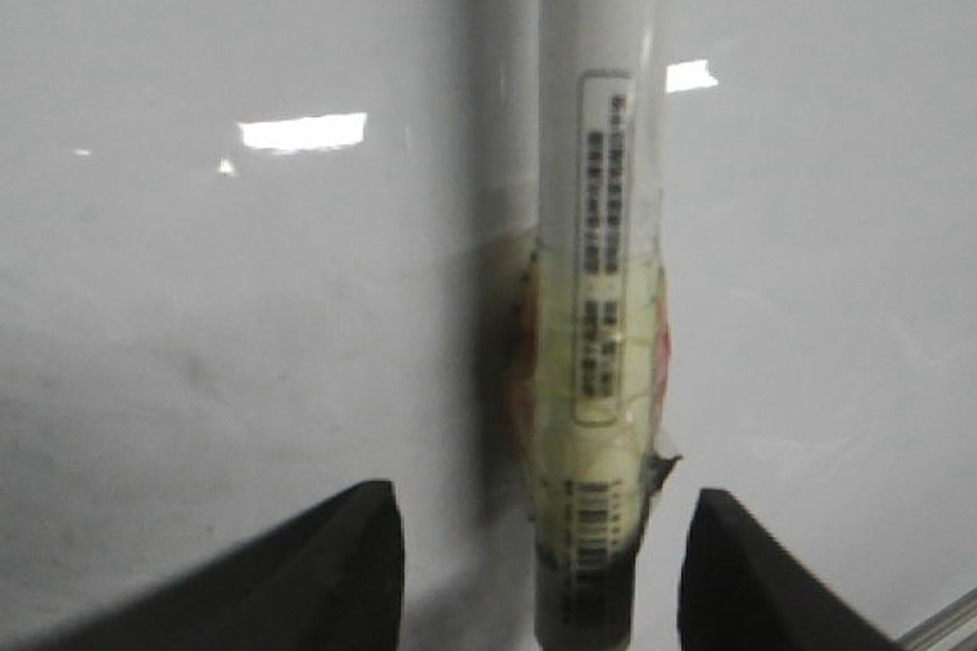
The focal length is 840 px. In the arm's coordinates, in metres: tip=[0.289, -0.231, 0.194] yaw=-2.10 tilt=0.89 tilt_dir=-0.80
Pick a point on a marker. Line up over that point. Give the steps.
Marker: at (595, 361)
Spot straight below the gripper: (542, 545)
Error right in the picture ≈ -0.006 m (measured parallel to the ground, though from here the point appears right of the landing spot)
Error up in the picture ≈ 0.014 m
Picture right, in the arm's axes = (cos(yaw), sin(yaw)) = (cos(-2.10), sin(-2.10)) = (-0.505, -0.863)
Picture up, in the arm's axes = (-sin(yaw), cos(yaw)) = (0.863, -0.505)
Move = error right × picture right + error up × picture up = -0.006 × (-0.505, -0.863) + 0.014 × (0.863, -0.505) = (0.015, -0.002) m
Target = tip + move = (0.289, -0.231) + (0.015, -0.002) = (0.304, -0.233) m
Distance to move = √(0.015² + (-0.002)²) = 0.015 m
Lined up before the move (within 0.02 m)? 0.015 < 0.02, so yes
